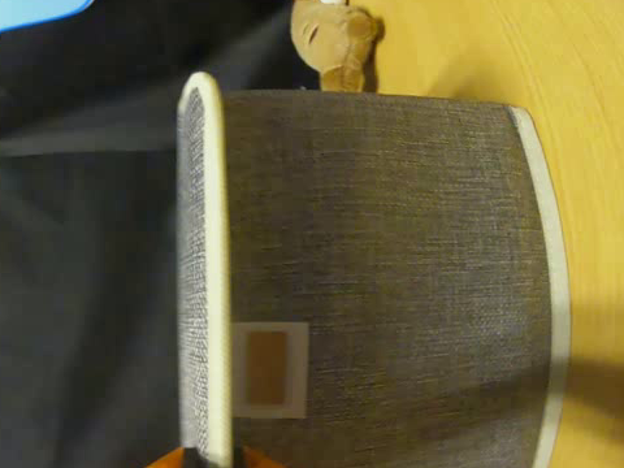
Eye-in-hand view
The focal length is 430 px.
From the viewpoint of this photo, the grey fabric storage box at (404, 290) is 16.0 centimetres away.
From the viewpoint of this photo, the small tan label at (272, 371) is 14.3 centimetres away.
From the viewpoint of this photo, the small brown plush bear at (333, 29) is 38.8 centimetres away.
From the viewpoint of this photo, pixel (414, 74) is 32.9 centimetres away.
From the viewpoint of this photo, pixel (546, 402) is 16.2 centimetres away.
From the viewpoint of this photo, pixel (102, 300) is 100.9 centimetres away.
